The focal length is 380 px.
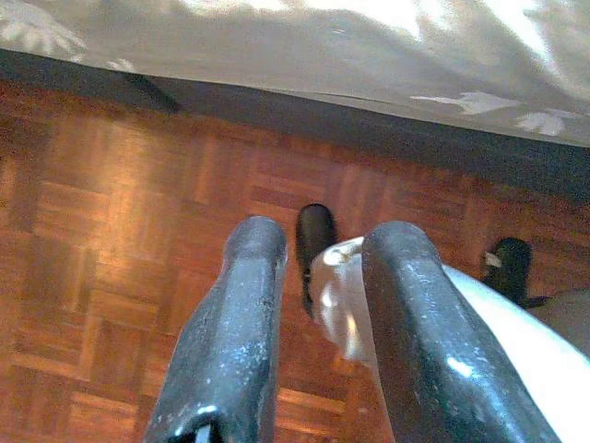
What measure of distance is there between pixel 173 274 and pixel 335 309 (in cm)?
46.6

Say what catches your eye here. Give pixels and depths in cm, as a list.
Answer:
- wooden floor [93, 231]: 66.7 cm

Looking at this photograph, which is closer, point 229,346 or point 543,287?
point 229,346

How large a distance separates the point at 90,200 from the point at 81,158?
3.04 inches

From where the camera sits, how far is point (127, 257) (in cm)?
66.7

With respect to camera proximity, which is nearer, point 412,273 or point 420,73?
point 412,273

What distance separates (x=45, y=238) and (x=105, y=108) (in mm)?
263

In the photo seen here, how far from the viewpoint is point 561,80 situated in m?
0.262

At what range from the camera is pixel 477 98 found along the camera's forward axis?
301 mm

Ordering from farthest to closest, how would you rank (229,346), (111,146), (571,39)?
(111,146)
(571,39)
(229,346)

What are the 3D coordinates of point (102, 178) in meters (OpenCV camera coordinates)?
(-0.352, -0.080, 0.659)

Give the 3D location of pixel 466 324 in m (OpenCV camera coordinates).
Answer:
(0.028, 0.017, 0.061)

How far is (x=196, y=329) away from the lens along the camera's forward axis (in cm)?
6.2

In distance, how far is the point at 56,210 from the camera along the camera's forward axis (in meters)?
0.665

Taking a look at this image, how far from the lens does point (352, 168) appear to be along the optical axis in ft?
2.115

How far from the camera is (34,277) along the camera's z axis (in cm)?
67.7

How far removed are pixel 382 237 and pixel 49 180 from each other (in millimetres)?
747

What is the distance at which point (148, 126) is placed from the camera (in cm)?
64.8
